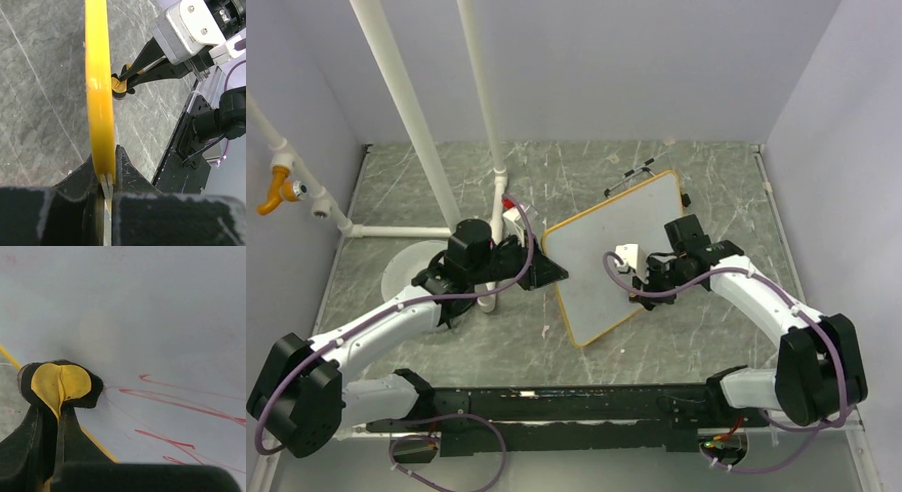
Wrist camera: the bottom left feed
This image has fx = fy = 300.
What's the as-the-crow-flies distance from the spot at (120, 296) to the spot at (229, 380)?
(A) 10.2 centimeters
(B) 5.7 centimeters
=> A
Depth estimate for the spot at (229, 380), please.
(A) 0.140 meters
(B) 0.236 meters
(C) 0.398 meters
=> B
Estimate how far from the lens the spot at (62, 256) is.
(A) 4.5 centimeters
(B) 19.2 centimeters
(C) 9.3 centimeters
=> B
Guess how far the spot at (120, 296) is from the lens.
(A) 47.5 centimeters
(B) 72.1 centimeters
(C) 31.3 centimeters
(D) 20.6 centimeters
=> D
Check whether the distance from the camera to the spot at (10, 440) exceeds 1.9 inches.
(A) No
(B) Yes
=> B
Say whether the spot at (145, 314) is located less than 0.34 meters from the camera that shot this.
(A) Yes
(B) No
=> A
